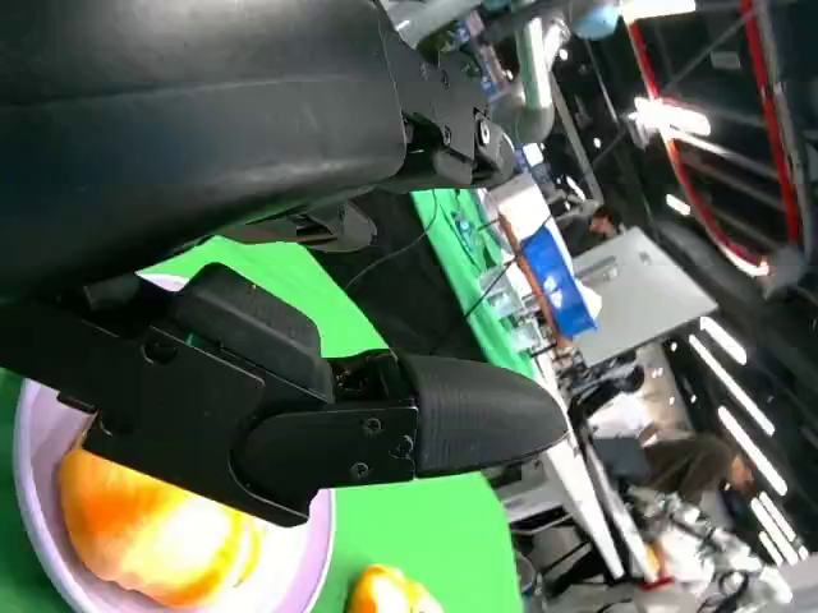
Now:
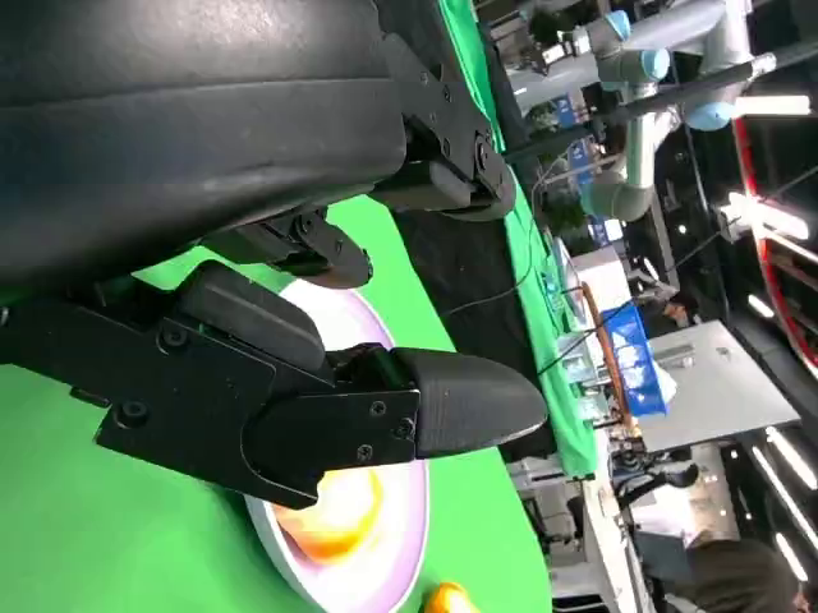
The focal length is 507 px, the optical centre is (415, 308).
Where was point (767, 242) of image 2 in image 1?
[675, 142]
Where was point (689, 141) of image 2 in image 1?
[589, 52]
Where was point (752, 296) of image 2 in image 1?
[669, 197]
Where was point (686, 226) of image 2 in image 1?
[601, 139]
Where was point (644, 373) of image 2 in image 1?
[569, 294]
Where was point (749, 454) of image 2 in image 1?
[687, 343]
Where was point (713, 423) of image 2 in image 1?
[642, 327]
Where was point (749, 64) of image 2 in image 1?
out of view
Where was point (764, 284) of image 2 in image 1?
[679, 183]
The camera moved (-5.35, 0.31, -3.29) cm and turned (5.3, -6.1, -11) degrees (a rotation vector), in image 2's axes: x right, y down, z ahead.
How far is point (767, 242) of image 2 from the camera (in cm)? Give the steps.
Same point in image 1: (675, 142)
Lens distortion: small
Without the rotation = (675, 142) rotated by (-5.3, 6.1, 11) degrees = (765, 243)
Disparity in x = 765 - 767 = -2 px, too small to triangulate
Depth by eye ≈ 519.6 cm
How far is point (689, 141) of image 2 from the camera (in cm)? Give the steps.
Same point in image 1: (589, 52)
Lens distortion: small
Without the rotation = (589, 52) rotated by (-5.3, 6.1, 11) degrees = (686, 140)
Disparity in x = 686 - 689 = -3 px, too small to triangulate
Depth by eye ≈ 510.1 cm
